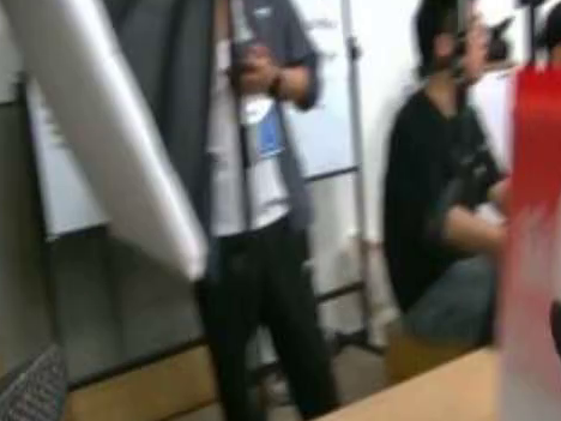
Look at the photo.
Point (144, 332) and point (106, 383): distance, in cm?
They're about 23.2 centimetres apart.
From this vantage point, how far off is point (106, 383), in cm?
The depth is 243.3 centimetres.
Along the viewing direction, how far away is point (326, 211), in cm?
The camera is 283.1 centimetres from point (326, 211).
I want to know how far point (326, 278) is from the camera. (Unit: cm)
I'd estimate 287.6 centimetres.
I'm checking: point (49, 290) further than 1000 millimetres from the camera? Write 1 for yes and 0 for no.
1
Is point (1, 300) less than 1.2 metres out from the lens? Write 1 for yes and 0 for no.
0
